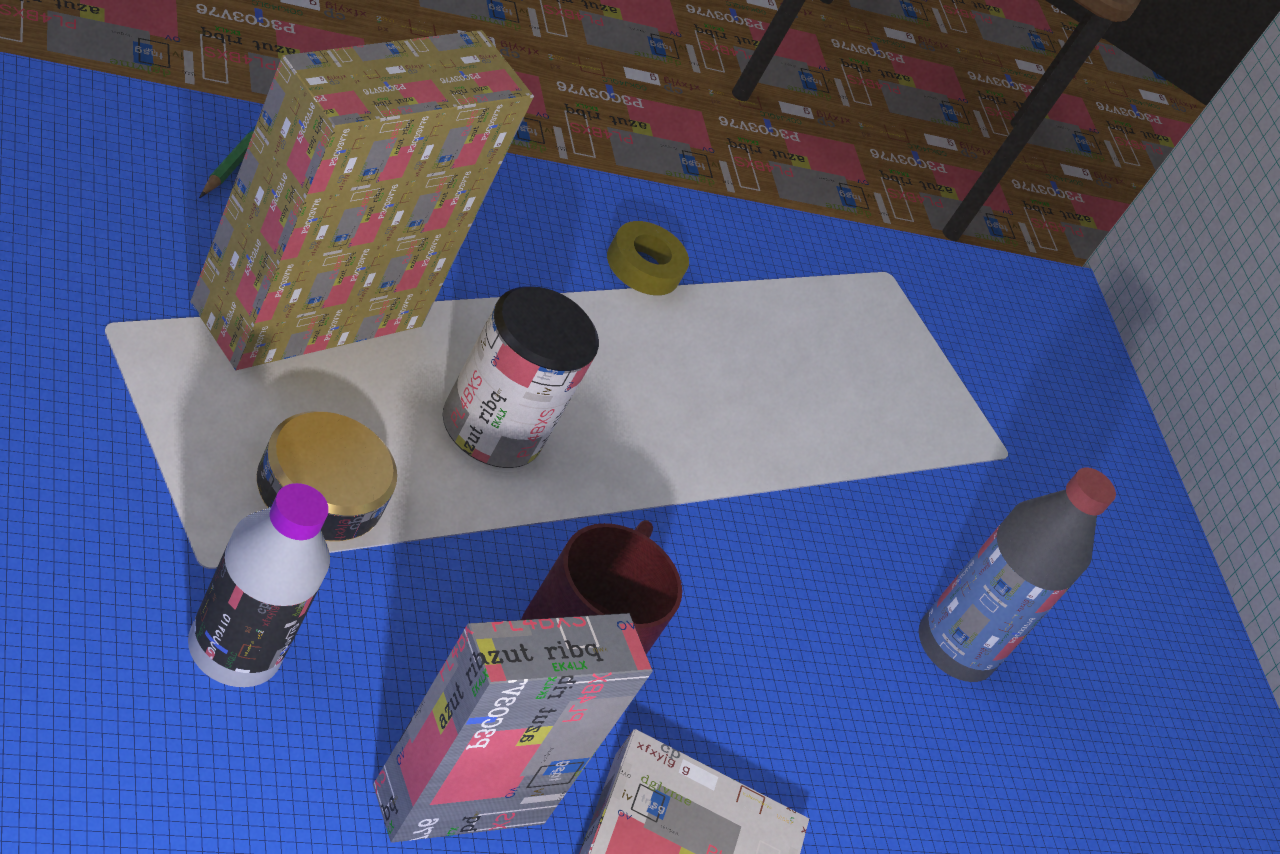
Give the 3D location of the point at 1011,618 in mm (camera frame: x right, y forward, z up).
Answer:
(253, 1448, -130)

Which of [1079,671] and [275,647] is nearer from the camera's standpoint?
[275,647]

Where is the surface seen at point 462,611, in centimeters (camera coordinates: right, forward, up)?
(-11.3, 135.5, -11.8)

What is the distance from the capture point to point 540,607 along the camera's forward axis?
133.5cm

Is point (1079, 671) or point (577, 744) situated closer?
point (577, 744)

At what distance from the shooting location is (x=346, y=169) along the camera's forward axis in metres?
1.303

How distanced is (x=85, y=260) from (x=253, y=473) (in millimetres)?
199

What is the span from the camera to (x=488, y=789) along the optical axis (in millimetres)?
1209

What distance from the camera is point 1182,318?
1785 millimetres

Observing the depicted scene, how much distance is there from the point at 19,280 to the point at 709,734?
53.8cm

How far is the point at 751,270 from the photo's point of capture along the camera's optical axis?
1.708 m

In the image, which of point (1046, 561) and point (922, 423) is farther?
point (922, 423)

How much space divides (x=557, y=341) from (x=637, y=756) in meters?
0.278

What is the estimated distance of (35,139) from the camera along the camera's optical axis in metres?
1.478

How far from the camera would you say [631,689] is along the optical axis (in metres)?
1.172

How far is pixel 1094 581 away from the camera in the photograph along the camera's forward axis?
5.339 feet

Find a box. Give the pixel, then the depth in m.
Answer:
(510, 724), 1.156 m

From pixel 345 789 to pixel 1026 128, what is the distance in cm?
203.7
